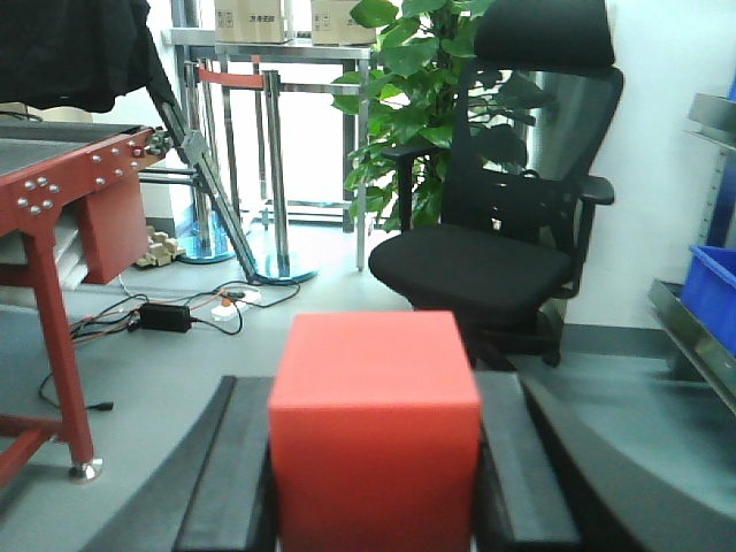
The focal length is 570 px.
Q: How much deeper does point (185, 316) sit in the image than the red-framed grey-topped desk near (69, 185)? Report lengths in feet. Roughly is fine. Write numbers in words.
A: Three feet.
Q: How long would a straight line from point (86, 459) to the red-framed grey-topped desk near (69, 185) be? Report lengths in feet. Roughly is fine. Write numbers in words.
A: Two feet.
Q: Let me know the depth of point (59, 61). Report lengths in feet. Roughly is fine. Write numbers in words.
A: Four feet.
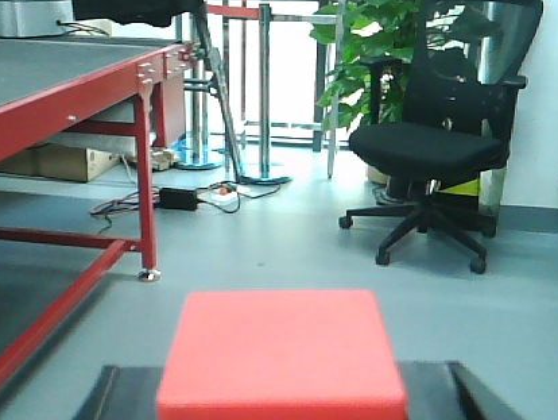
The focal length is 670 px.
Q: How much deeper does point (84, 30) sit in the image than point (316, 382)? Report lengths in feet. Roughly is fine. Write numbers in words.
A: Nine feet.
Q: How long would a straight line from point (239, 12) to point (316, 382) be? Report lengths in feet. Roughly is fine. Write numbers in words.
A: Eleven feet.
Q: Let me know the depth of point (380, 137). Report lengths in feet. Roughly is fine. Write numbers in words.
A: Eight feet.
